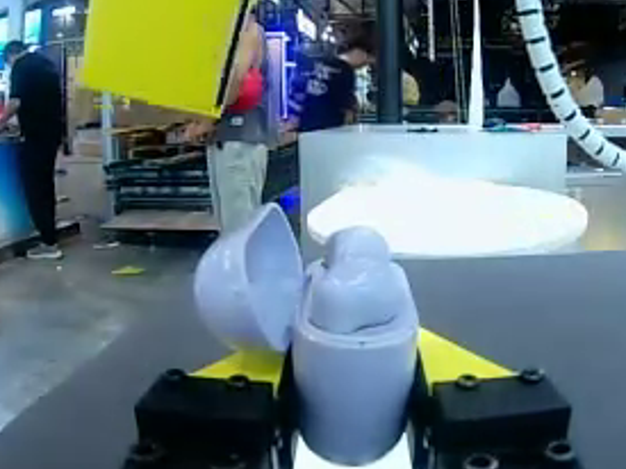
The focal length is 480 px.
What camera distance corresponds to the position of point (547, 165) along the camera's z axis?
4.589ft

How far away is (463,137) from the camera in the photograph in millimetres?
1396

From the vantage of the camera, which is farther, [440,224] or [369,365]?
[440,224]

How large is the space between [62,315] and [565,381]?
2.193m

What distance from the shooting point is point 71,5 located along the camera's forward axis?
4.885 meters

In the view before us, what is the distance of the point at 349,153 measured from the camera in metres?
1.435

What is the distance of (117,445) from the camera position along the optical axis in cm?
28.7

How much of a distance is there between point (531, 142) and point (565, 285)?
1.012 meters

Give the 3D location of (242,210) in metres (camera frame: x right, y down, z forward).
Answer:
(-0.277, -0.090, 1.874)

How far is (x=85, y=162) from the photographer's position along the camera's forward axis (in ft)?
11.060

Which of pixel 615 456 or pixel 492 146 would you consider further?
pixel 492 146

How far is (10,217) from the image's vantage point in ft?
8.659

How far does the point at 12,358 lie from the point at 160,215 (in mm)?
1690

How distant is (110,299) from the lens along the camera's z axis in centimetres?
223.8

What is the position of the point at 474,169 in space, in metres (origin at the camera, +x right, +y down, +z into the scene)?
(0.496, -0.192, 1.407)

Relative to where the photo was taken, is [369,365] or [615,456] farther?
[615,456]

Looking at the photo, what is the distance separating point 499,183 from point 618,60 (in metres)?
4.852
